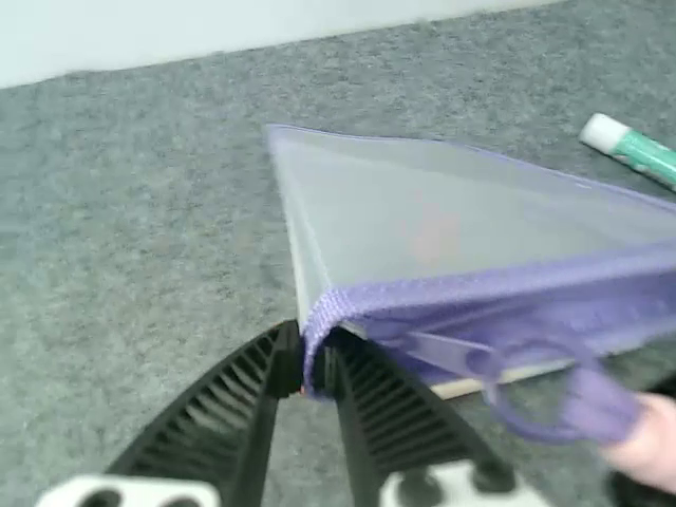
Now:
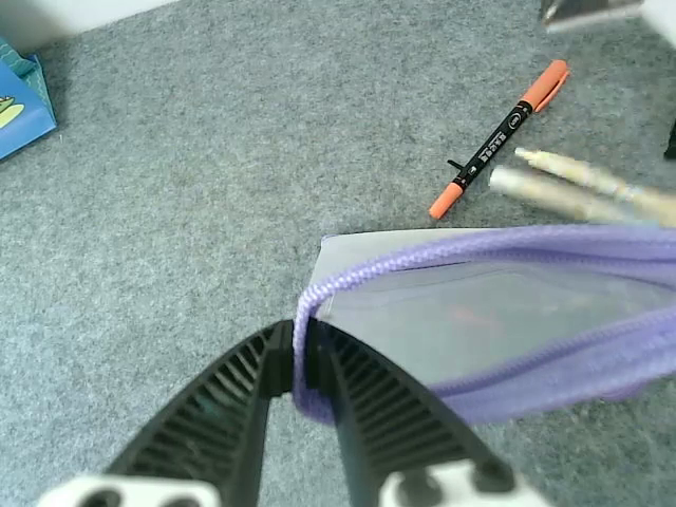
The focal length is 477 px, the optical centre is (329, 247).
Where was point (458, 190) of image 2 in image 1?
hidden
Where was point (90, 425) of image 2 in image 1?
out of view
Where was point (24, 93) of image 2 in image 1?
out of view
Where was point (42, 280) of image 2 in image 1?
out of view
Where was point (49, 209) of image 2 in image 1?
out of view
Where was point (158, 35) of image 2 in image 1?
out of view
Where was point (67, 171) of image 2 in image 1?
out of view
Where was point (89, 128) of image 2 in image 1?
out of view
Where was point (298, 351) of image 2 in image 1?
moved
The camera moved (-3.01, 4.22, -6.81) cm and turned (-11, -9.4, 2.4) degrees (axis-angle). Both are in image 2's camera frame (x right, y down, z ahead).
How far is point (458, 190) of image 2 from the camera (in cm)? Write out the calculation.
In image 1: hidden, so can't triangulate
Estimated depth ≈ 27.4 cm
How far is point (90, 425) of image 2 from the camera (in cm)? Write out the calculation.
In image 1: out of view, so can't triangulate
Estimated depth ≈ 28.8 cm
